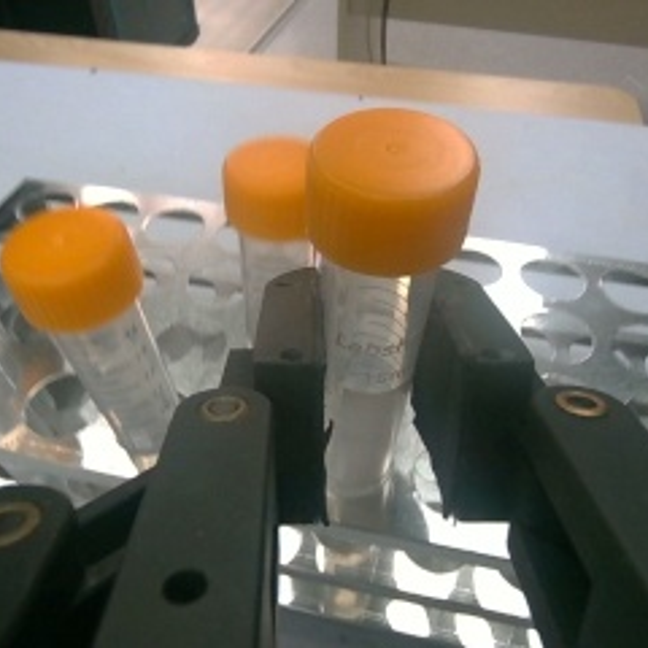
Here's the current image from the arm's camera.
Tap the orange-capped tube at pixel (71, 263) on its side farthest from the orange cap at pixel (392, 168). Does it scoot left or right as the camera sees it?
right
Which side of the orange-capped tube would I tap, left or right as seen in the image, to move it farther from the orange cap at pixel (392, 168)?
right
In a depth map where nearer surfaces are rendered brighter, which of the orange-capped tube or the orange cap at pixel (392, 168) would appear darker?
the orange-capped tube
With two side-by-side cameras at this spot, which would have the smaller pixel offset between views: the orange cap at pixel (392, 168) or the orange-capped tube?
the orange-capped tube
